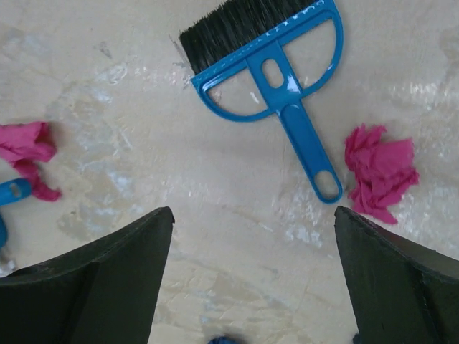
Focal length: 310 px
**Question:** If the pink paper scrap at (380, 170) is going to bump into the blue brush at (278, 86) by moving sideways, it has to move which way in the picture, left or right?
**Answer:** Left.

**Question:** Suppose the picture is mirrored left-to-right. Is the pink paper scrap at (380, 170) then to the right or left of the blue brush at (278, 86)?
**Answer:** Left.

